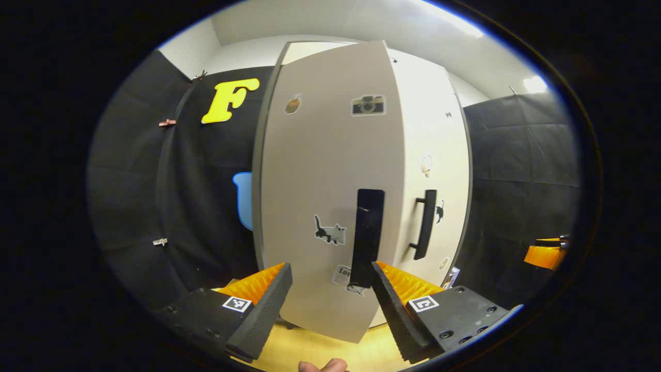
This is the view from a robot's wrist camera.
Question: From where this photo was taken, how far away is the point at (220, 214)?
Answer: Around 66.3 centimeters.

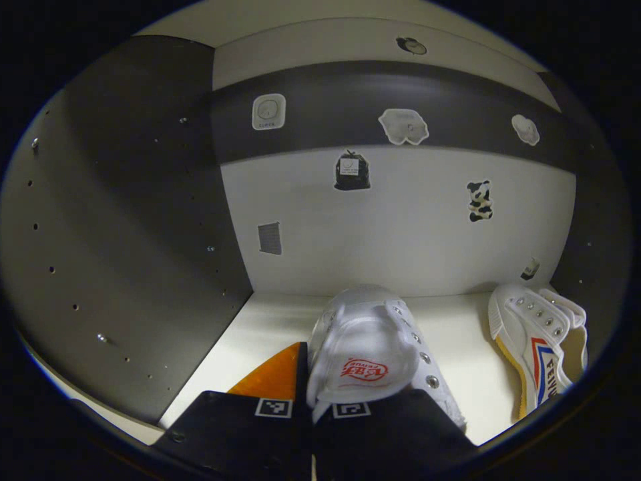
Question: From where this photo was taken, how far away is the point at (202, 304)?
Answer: Around 18.9 centimeters.

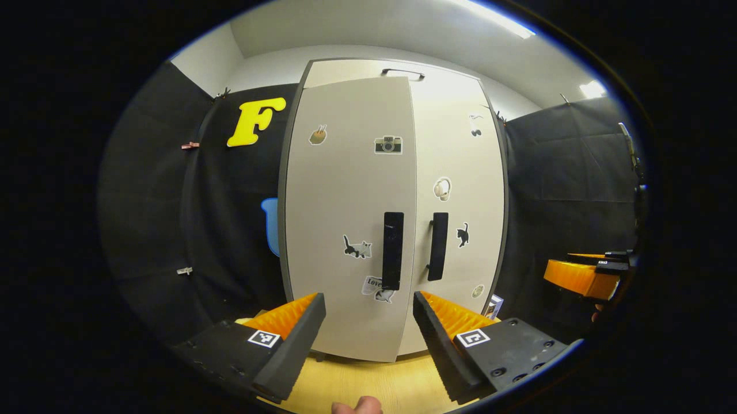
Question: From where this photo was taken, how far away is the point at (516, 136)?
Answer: Around 82.1 centimeters.

